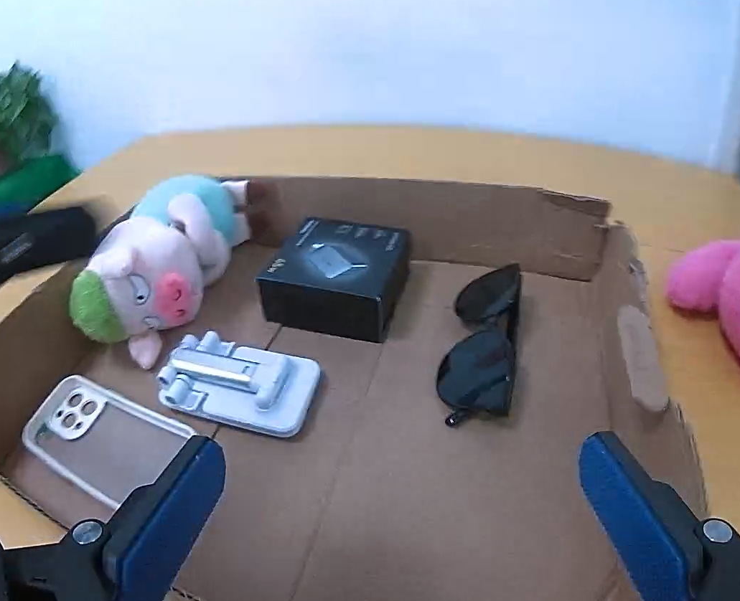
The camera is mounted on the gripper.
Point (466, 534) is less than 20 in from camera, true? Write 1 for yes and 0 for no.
1

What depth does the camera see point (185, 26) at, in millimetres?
748 mm

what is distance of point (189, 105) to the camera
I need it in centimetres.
87.0 cm

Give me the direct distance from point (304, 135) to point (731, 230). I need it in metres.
0.719 m

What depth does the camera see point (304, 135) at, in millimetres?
757 mm

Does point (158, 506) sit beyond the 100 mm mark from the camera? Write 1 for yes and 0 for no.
0

